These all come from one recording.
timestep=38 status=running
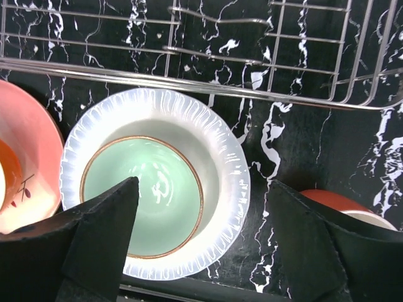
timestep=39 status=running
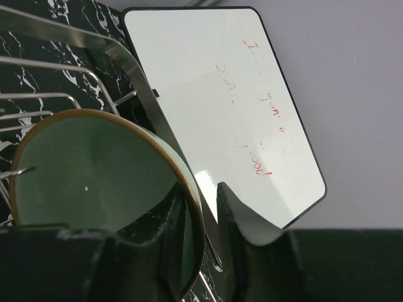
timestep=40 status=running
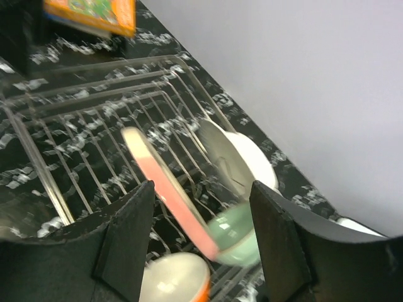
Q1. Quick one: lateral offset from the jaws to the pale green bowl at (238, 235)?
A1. 58 mm to the right

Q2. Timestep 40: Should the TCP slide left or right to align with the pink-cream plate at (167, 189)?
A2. Left

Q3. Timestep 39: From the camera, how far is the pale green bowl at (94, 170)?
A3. 170 mm

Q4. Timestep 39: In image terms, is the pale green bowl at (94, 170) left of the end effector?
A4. Yes

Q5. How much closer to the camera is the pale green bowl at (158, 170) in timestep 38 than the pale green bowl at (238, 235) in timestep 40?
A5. 120 mm

